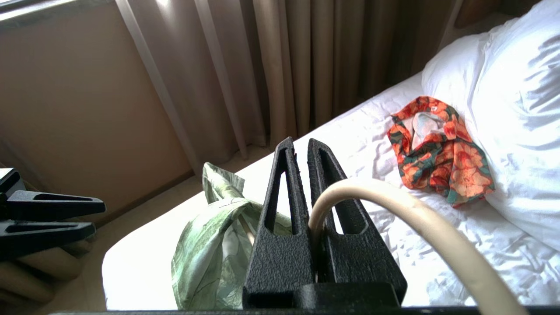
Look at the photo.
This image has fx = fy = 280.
**Question:** Can the hand, opened 100mm, get around the small orange-and-green floral garment? True or false?
**Answer:** false

**Question:** What's the z-distance of the small orange-and-green floral garment from the camera?
**Answer:** 859mm

